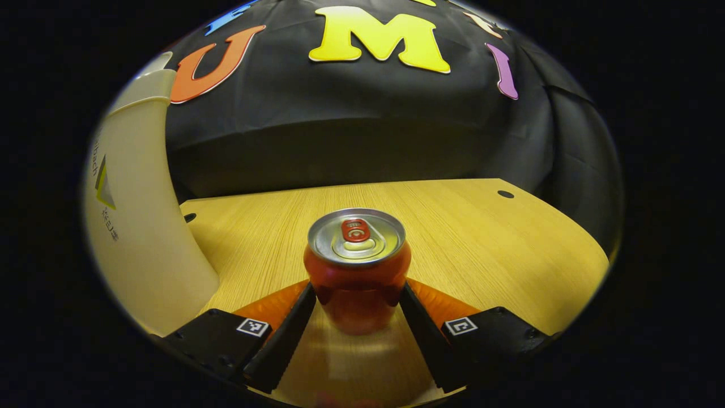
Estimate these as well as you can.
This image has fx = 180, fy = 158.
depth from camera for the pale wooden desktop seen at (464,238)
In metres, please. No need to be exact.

0.25 m

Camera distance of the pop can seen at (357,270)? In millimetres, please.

84 mm

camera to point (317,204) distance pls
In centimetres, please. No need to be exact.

36 cm

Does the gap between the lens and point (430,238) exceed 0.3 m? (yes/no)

no

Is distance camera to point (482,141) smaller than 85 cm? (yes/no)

yes

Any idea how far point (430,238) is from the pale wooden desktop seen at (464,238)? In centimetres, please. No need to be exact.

6 cm

